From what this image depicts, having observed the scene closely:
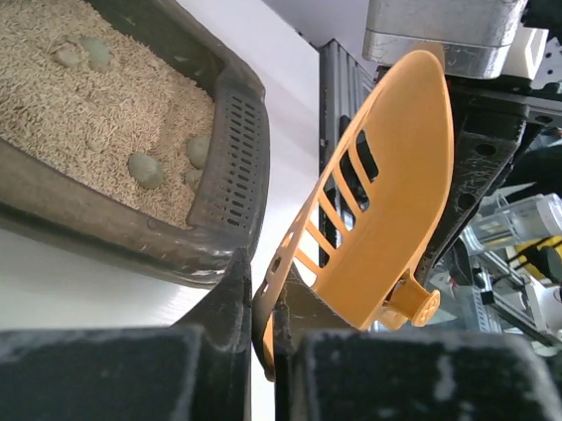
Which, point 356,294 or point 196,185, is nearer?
point 356,294

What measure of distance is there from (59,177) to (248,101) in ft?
0.752

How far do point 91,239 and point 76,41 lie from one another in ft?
0.678

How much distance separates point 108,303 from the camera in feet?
0.990

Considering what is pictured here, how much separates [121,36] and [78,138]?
0.450 feet

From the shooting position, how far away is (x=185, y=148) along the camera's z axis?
0.398m

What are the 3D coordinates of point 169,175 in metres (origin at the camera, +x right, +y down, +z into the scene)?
(-0.109, -0.034, 0.373)

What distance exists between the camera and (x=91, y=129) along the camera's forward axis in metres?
0.327

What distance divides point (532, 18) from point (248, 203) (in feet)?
0.858

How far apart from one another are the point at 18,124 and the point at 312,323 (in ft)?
0.989

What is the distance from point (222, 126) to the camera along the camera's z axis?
0.371 meters

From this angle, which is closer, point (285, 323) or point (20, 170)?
point (285, 323)

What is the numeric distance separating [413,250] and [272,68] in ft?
1.687

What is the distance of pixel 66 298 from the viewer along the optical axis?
11.08 inches

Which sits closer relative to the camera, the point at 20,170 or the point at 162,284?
the point at 20,170

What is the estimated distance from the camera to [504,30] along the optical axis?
0.346 ft

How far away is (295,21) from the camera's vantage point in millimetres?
779

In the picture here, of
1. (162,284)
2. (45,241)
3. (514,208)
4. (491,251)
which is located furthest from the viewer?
(491,251)

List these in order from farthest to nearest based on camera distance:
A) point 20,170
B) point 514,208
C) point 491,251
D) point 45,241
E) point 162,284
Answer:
point 491,251 → point 514,208 → point 162,284 → point 45,241 → point 20,170

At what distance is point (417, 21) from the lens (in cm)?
11.1

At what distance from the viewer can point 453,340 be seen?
0.034 m

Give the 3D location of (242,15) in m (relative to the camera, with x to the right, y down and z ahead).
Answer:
(-0.060, -0.305, 0.600)

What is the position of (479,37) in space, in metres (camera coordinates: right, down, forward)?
(0.055, -0.048, 0.107)
